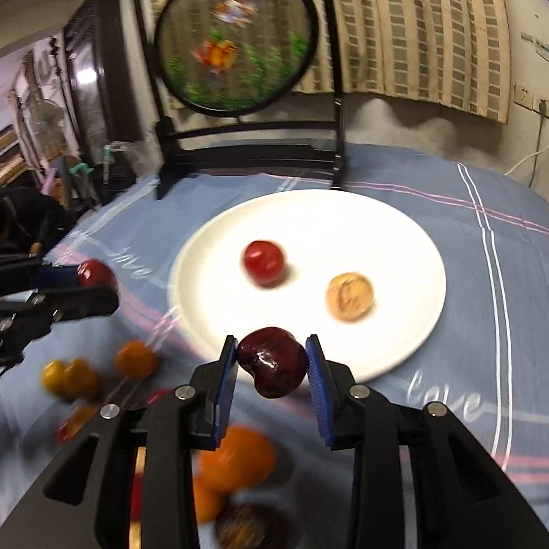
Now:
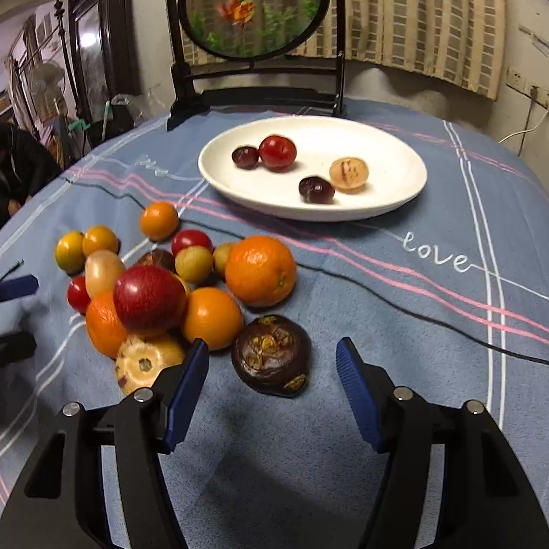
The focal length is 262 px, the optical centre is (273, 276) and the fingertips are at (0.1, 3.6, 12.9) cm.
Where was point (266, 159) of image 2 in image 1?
[251, 273]
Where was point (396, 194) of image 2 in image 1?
[410, 331]
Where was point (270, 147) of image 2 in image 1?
[255, 259]
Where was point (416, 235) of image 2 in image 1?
[425, 373]
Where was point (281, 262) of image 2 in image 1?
[262, 465]
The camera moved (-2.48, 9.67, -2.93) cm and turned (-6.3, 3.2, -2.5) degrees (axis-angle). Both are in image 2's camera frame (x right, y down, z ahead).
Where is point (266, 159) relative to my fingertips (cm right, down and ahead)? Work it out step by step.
Same point in image 1: (251, 273)
Lens distortion: too large to triangulate
Depth ~ 26.3 cm
Right of the camera ~ -0.8 cm
Down from the camera ~ -12.6 cm
Offset = (right, down, depth) - fingertips = (-0.8, -12.6, 26.3) - (0.1, 3.6, 12.9) = (-0.9, -16.2, 13.4) cm
Between the fingers? no
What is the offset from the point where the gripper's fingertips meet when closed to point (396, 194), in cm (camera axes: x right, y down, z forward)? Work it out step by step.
Same point in image 1: (410, 331)
Lens distortion: too large to triangulate
Depth ~ 23.0 cm
Right of the camera ~ 12.1 cm
Down from the camera ~ -8.1 cm
Offset = (right, down, depth) - fingertips = (12.1, -8.1, 23.0) - (0.1, 3.6, 12.9) = (12.0, -11.7, 10.1) cm
Between the fingers? no
